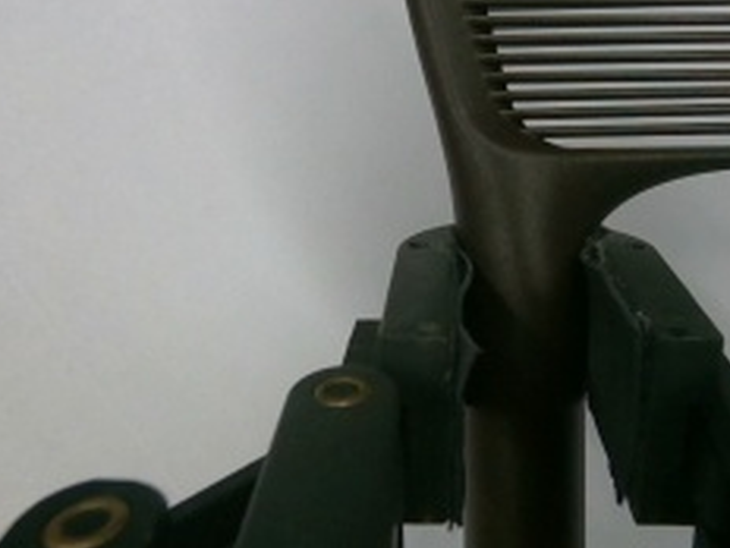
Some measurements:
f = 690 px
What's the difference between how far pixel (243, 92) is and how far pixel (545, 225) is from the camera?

approx. 10.2 cm

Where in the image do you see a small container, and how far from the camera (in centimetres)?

not in view

